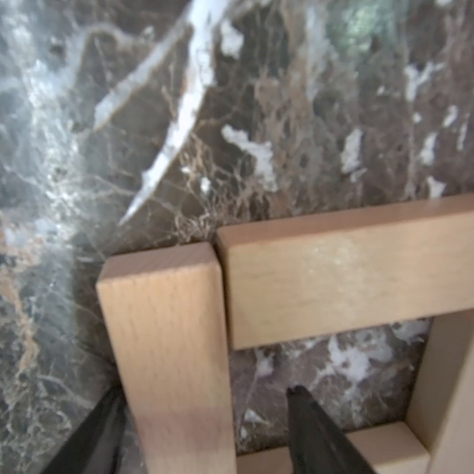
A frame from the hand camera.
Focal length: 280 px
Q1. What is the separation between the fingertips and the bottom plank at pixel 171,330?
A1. 3.9 centimeters

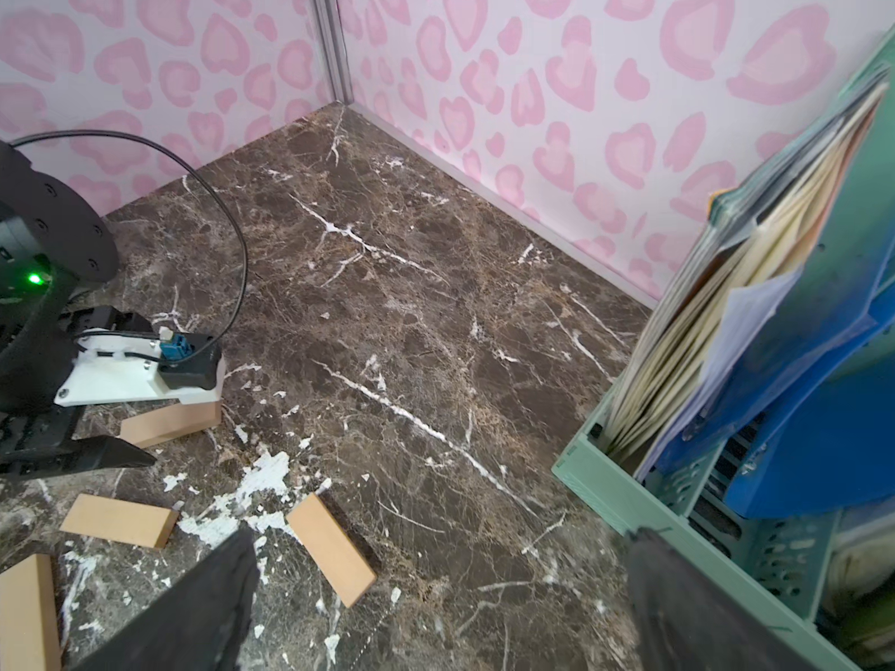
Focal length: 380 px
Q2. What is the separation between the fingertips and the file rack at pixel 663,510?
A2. 23.7 centimeters

